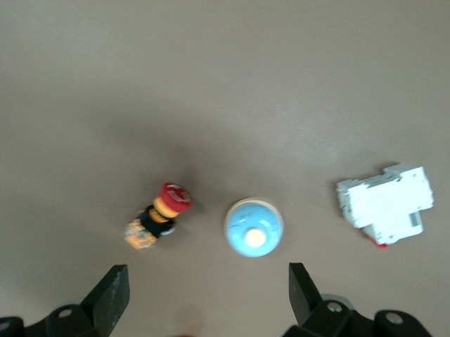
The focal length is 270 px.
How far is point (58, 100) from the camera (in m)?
0.312
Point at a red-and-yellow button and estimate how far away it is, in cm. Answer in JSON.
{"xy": [158, 214], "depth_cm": 29.4}
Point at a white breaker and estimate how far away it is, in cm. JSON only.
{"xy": [386, 203], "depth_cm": 27.0}
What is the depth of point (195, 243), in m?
0.324
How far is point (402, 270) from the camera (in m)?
0.311
